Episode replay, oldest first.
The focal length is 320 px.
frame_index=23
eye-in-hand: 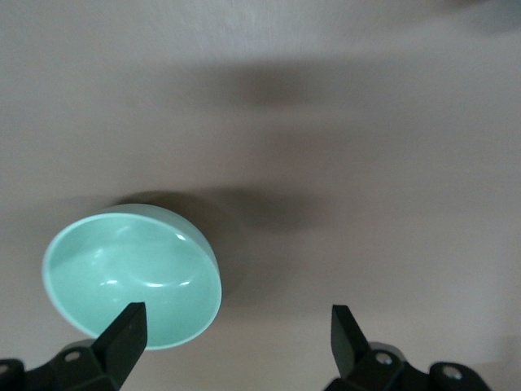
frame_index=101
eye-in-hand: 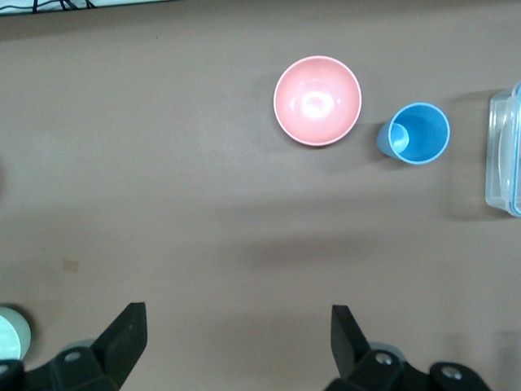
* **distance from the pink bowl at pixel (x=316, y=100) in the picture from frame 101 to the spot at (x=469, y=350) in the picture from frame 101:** 52.8 centimeters
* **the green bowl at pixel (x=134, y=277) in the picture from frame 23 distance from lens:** 29.4 centimeters
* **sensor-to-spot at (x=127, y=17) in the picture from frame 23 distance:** 21.6 centimeters
